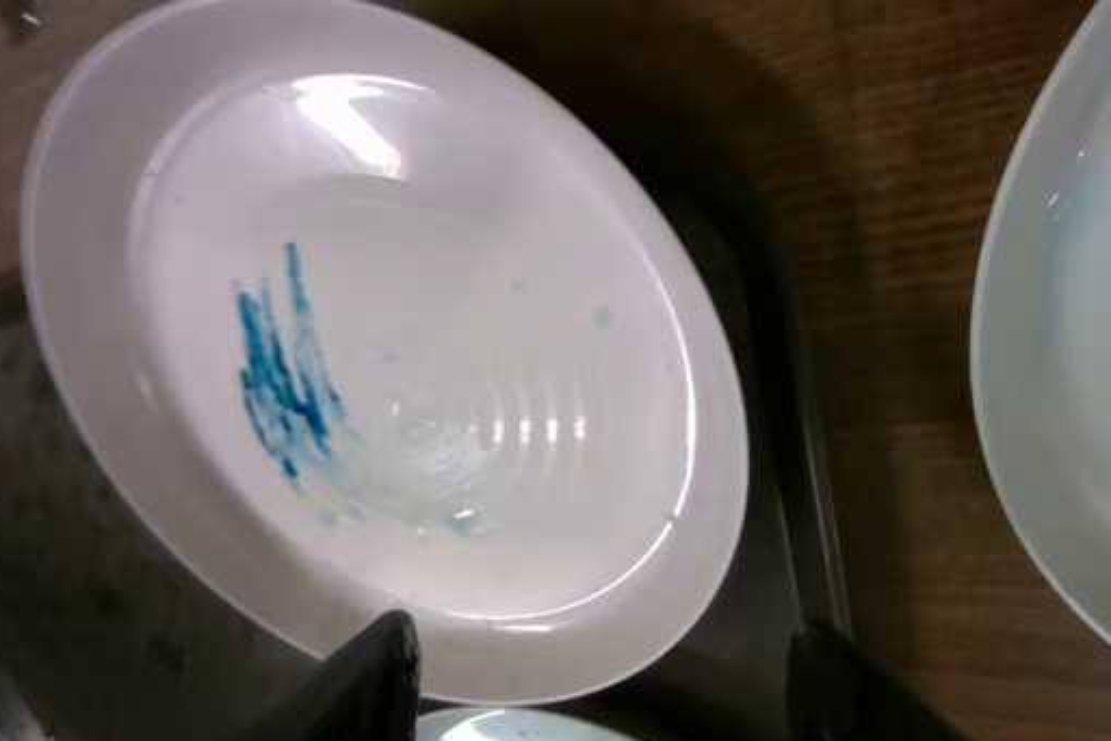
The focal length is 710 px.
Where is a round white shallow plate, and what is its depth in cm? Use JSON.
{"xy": [388, 358], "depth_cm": 18.0}
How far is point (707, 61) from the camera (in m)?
0.147
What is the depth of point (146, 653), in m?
0.289
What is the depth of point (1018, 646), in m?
0.169
